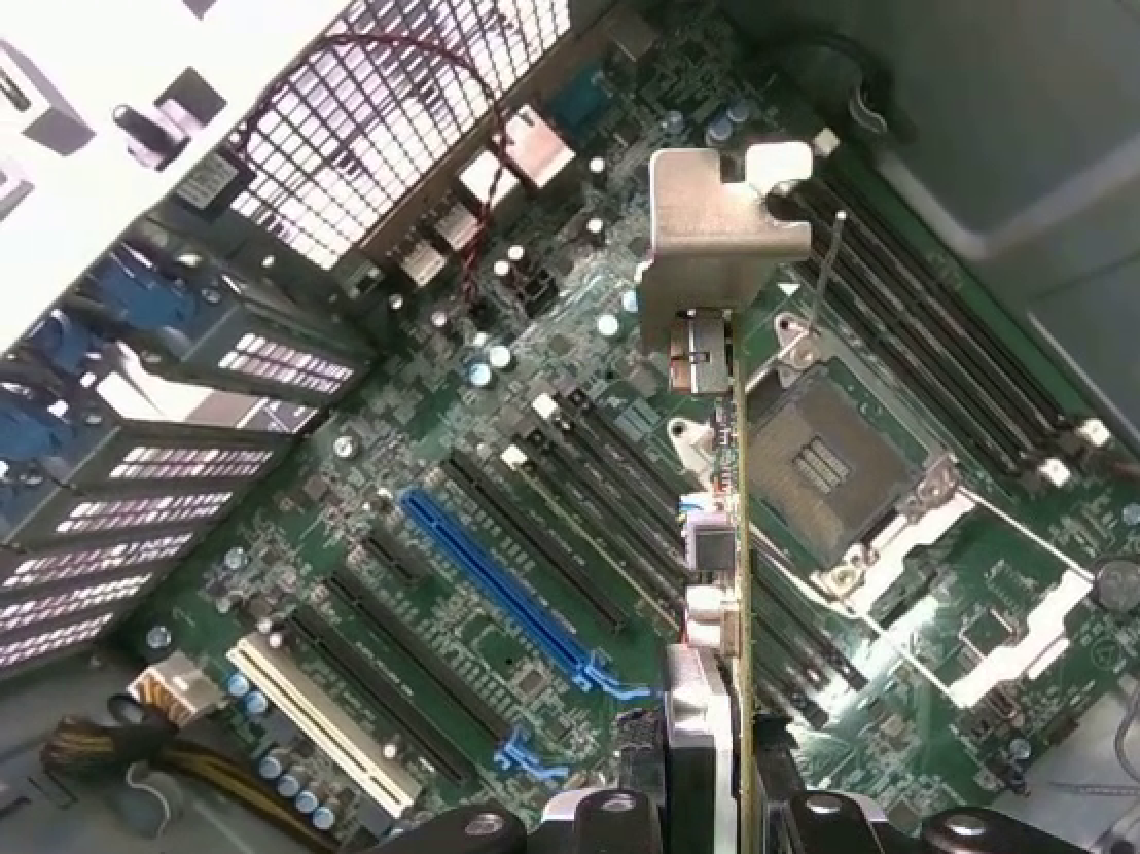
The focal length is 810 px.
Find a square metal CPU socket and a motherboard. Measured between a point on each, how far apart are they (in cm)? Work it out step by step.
Square metal CPU socket: at (826, 468), depth ~ 30.3 cm
Motherboard: at (455, 575), depth ~ 30.2 cm
Gap in the image plane ~ 14.4 cm
Depth gap = 30.3 - 30.2 = 0.1 cm
Distance = sqrt(gap in the image plane**2 + depth gap**2) = sqrt(14.4**2 + 0.1**2) = 14.4 cm
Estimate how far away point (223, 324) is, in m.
0.19
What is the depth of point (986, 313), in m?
0.30
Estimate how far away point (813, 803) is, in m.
0.11
